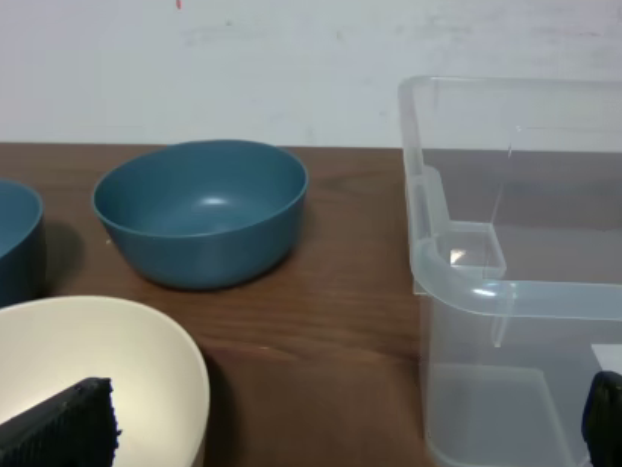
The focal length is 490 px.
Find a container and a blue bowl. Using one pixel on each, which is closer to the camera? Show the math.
Container: at (554, 166), depth ≈ 40.8 cm
Blue bowl: at (201, 202), depth ≈ 46.9 cm
Comparison: 40.8 < 46.9
Closer: container
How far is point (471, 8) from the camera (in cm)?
52.1
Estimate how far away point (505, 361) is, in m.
0.190
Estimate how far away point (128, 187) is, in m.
0.416
